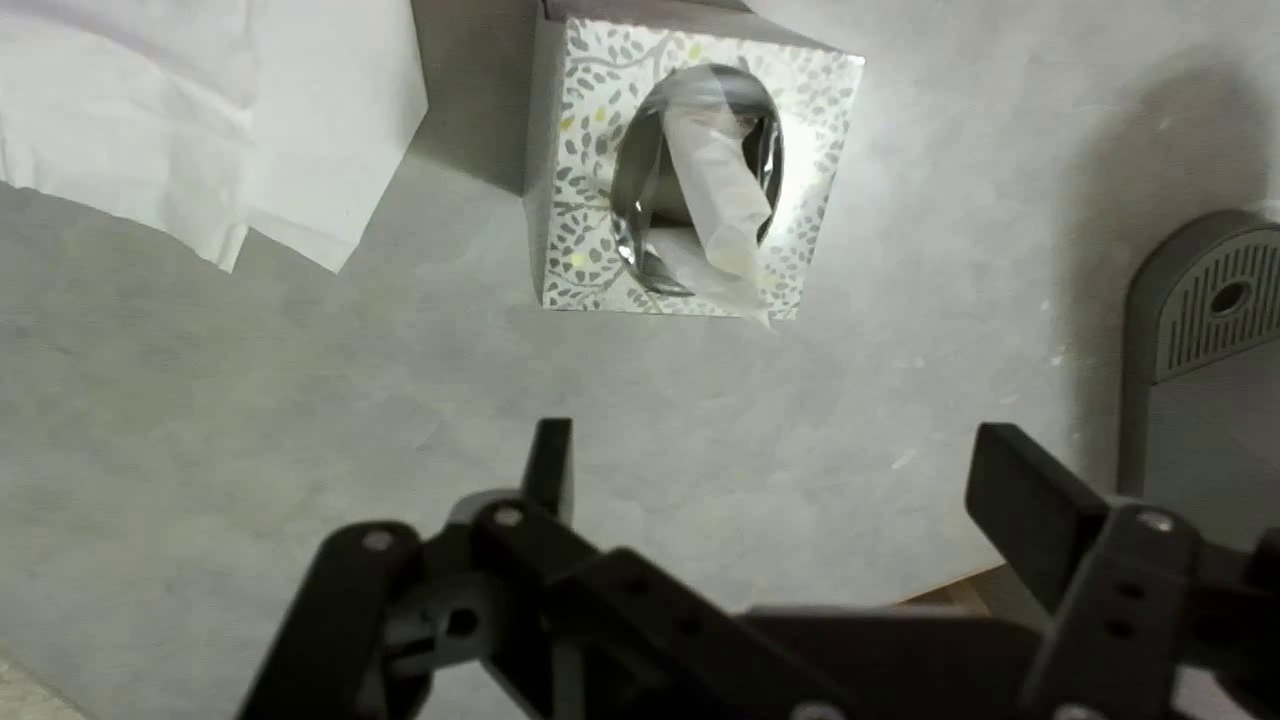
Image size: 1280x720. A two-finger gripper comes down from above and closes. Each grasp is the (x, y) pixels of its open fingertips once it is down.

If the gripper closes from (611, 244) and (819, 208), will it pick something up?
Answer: Yes

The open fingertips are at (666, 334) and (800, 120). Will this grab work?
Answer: Yes

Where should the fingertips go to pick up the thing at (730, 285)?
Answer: [[686, 334], [748, 110]]

